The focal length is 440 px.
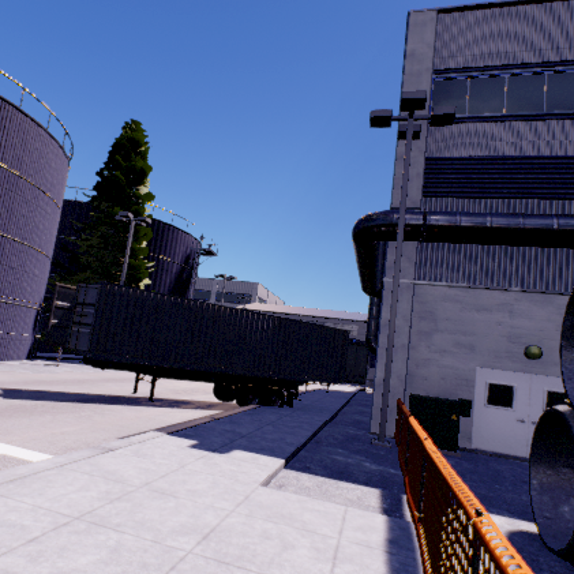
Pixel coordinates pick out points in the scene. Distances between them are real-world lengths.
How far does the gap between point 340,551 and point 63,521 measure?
2803 millimetres

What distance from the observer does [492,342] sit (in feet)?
47.3

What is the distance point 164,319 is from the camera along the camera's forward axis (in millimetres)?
14465

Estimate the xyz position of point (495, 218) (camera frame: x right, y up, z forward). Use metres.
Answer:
(6.03, 1.97, 13.69)

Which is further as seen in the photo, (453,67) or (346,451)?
(453,67)

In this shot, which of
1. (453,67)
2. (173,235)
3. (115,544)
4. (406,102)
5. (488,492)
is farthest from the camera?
(173,235)

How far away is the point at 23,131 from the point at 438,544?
23972 mm

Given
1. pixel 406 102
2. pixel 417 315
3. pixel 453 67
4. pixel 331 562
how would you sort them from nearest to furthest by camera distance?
pixel 331 562, pixel 406 102, pixel 417 315, pixel 453 67

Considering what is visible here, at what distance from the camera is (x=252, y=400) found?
16441mm

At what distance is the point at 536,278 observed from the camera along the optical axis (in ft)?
47.7

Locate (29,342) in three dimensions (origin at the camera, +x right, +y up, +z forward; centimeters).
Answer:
(-1455, -318, 2298)

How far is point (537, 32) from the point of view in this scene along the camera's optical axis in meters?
16.0

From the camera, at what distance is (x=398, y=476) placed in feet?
29.5

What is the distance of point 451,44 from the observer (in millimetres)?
16521

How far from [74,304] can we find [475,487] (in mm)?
12012

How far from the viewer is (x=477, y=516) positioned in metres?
2.66

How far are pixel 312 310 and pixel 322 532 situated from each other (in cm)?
6708

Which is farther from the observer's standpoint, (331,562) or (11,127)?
(11,127)

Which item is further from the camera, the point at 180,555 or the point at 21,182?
the point at 21,182

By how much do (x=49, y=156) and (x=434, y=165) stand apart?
19.3 metres

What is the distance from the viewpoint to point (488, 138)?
15.6m

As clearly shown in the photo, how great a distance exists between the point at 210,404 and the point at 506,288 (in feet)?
36.2

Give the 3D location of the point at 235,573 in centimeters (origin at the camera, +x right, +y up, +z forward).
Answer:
(-46, -246, 366)
